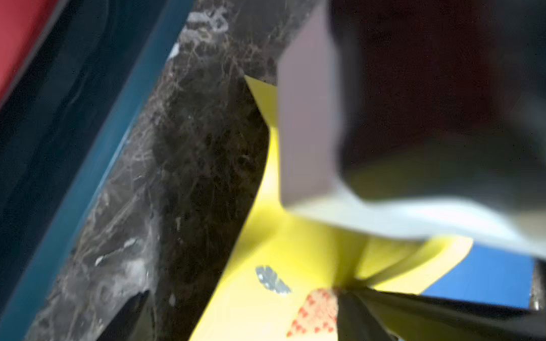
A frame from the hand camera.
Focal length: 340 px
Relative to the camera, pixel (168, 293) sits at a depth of 0.144 m.
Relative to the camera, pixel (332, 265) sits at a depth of 0.163 m.
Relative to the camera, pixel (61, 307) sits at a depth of 0.125 m.
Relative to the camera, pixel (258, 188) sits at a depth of 0.159 m.
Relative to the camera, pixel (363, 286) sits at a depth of 0.165 m.
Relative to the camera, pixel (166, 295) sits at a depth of 0.143 m.
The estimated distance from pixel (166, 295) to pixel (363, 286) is 0.085 m.
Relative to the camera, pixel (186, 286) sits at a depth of 0.147 m.
